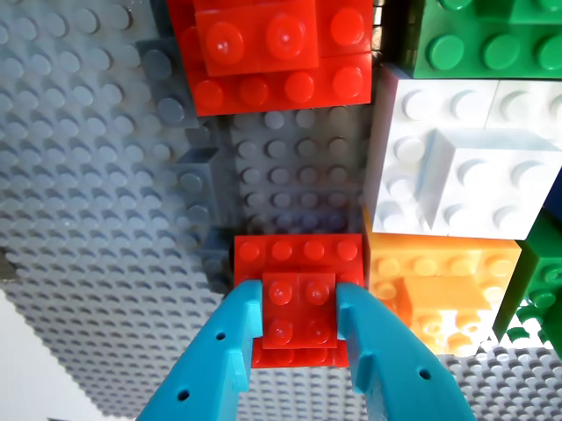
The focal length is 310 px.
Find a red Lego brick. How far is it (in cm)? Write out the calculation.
Pixel: (340, 82)
Edges: (193, 95), (370, 77)
Apparent span = √((370 - 193)² + (95 - 77)²) = 178 px
Actual span ≈ 2.9 cm
Depth = focal length · actual span / apparent span = 310 · 2.9 / 178 = 5.1 cm
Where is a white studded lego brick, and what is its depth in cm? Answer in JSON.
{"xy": [488, 179], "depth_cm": 4.5}
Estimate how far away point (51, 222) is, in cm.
9.8
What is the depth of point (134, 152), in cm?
8.2
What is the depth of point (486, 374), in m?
0.119
